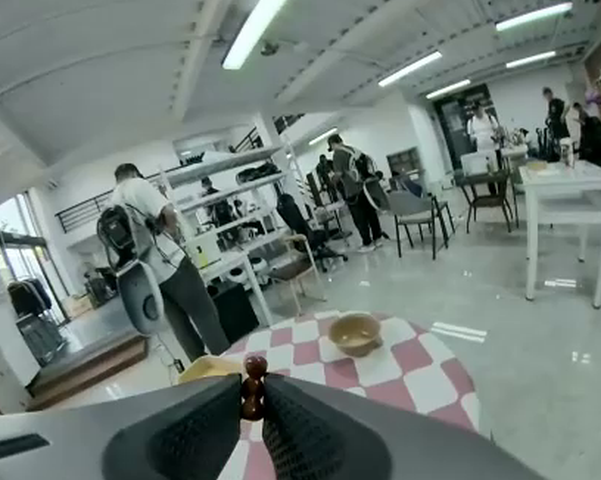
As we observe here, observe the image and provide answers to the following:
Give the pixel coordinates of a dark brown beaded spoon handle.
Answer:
(252, 387)

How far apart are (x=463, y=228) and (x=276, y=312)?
2703mm

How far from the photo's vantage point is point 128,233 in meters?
1.08

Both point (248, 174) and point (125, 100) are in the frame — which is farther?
point (248, 174)

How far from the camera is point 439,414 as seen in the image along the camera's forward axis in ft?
0.90

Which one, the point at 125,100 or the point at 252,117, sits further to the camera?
the point at 252,117

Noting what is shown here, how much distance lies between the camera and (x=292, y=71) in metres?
3.06

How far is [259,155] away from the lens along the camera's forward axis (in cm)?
325.9

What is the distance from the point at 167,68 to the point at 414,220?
10.343 ft

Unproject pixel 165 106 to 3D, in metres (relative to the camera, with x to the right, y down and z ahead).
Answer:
(-1.732, -1.869, 2.444)

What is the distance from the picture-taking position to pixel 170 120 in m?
2.71

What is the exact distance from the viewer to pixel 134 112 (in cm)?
215.7

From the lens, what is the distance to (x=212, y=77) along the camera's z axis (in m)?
2.37

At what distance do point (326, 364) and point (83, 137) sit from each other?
350.5 cm

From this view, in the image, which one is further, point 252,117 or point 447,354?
point 252,117

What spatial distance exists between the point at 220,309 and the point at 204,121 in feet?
9.37

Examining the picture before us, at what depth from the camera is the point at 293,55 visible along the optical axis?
2.63 meters

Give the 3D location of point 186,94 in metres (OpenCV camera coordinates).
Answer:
(-1.278, -1.780, 2.201)
